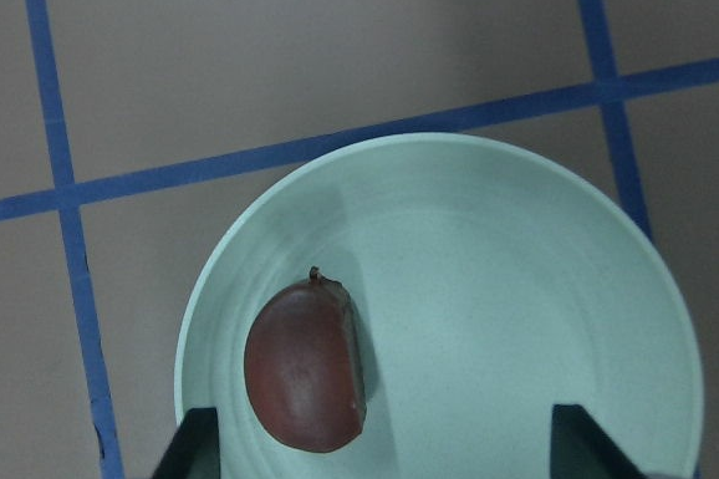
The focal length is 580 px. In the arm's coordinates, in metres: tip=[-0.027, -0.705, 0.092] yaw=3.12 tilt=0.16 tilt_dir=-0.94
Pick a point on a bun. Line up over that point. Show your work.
Bun: pixel (305, 365)
Where the gripper would land: (385, 356)
Error right in the image ≈ -0.028 m
Error up in the image ≈ 0.004 m
Image right, in the arm's axes = (cos(yaw), sin(yaw)) = (cos(3.12), sin(3.12)) = (-1.000, 0.022)
Image up, in the arm's axes = (-sin(yaw), cos(yaw)) = (-0.022, -1.000)
Move = error right × image right + error up × image up = -0.028 × (-1.000, 0.022) + 0.004 × (-0.022, -1.000) = (0.028, -0.005) m
Target = tip + move = (-0.027, -0.705) + (0.028, -0.005) = (0.001, -0.710) m
Length of the move = √(0.028² + (-0.005)²) = 0.028 m
Already lined up (within 0.02 m)? 0.028 ≥ 0.02, so no
